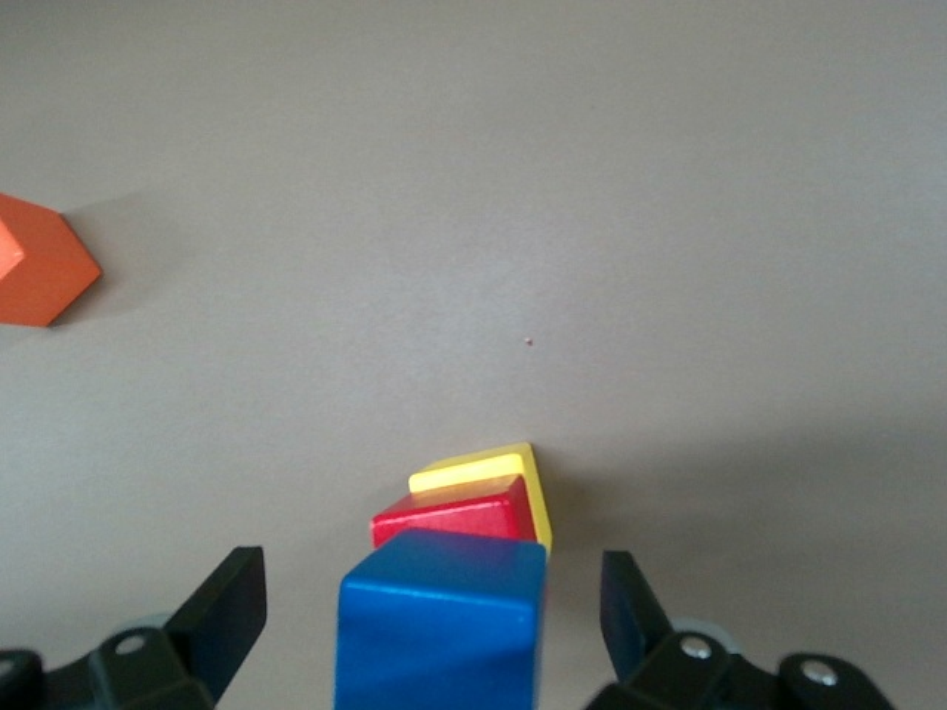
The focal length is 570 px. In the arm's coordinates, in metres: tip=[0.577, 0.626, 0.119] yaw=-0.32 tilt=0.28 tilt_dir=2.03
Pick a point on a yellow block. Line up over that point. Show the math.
Yellow block: at (511, 459)
Going straight down, the gripper lands at: (439, 565)
Offset right in the image ~ 0.010 m
Offset up in the image ~ 0.022 m
Image right, in the arm's axes = (cos(yaw), sin(yaw)) = (cos(-0.32), sin(-0.32)) = (0.949, -0.315)
Image up, in the arm's axes = (-sin(yaw), cos(yaw)) = (0.315, 0.949)
Move = offset right * image right + offset up * image up = 0.010 * (0.949, -0.315) + 0.022 * (0.315, 0.949) = (0.016, 0.018) m
Goal = tip + move = (0.577, 0.626) + (0.016, 0.018) = (0.593, 0.644) m
Length of the move = sqrt(0.016**2 + 0.018**2) = 0.024 m
Lined up before moving (within 0.02 m)? 0.024 >= 0.02, so no
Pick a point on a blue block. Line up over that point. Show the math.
Blue block: at (438, 607)
Going straight down, the gripper lands at: (439, 565)
Offset right in the image ~ 0.008 m
Offset up in the image ~ -0.002 m
Image right, in the arm's axes = (cos(yaw), sin(yaw)) = (cos(-0.32), sin(-0.32)) = (0.949, -0.315)
Image up, in the arm's axes = (-sin(yaw), cos(yaw)) = (0.315, 0.949)
Move = offset right * image right + offset up * image up = 0.008 * (0.949, -0.315) + (-0.002) * (0.315, 0.949) = (0.007, -0.004) m
Goal = tip + move = (0.577, 0.626) + (0.007, -0.004) = (0.584, 0.622) m
Length of the move = sqrt(0.007**2 + (-0.004)**2) = 0.008 m
Lined up before moving (within 0.02 m)? 0.008 < 0.02, so yes
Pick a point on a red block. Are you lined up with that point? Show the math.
Red block: at (491, 506)
Going straight down, the gripper lands at: (439, 565)
Offset right in the image ~ 0.011 m
Offset up in the image ~ 0.012 m
Image right, in the arm's axes = (cos(yaw), sin(yaw)) = (cos(-0.32), sin(-0.32)) = (0.949, -0.315)
Image up, in the arm's axes = (-sin(yaw), cos(yaw)) = (0.315, 0.949)
Move = offset right * image right + offset up * image up = 0.011 * (0.949, -0.315) + 0.012 * (0.315, 0.949) = (0.014, 0.008) m
Goal = tip + move = (0.577, 0.626) + (0.014, 0.008) = (0.591, 0.634) m
Length of the move = sqrt(0.014**2 + 0.008**2) = 0.016 m
Lined up (within 0.02 m)? 0.016 < 0.02, so yes
